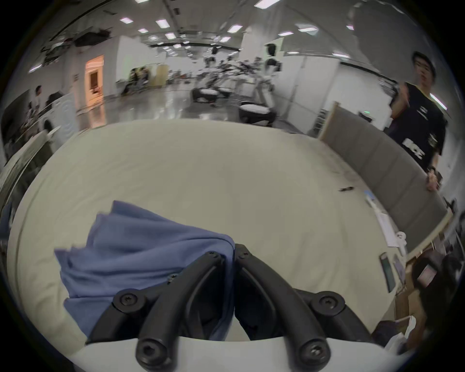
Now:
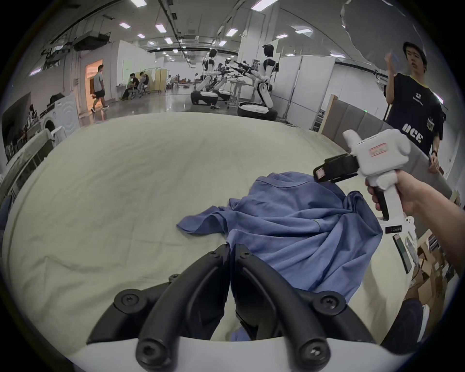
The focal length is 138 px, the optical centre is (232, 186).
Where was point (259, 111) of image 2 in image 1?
[259, 112]
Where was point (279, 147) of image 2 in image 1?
[275, 162]
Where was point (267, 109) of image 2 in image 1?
[267, 109]
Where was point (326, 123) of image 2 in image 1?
[327, 131]
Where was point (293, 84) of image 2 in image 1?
[295, 84]
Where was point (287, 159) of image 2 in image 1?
[281, 178]
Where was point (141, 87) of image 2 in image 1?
[142, 82]
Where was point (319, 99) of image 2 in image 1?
[320, 100]
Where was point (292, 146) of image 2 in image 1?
[288, 160]
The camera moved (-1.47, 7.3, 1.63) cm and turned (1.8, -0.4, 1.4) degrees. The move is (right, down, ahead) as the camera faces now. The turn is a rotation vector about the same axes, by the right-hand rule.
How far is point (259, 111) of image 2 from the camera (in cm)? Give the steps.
In image 1: (259, 112)
Lens distortion: too large to triangulate
Depth: about 210.7 cm
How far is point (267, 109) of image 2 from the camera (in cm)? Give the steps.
In image 1: (267, 109)
Lens distortion: too large to triangulate
Depth: about 214.7 cm
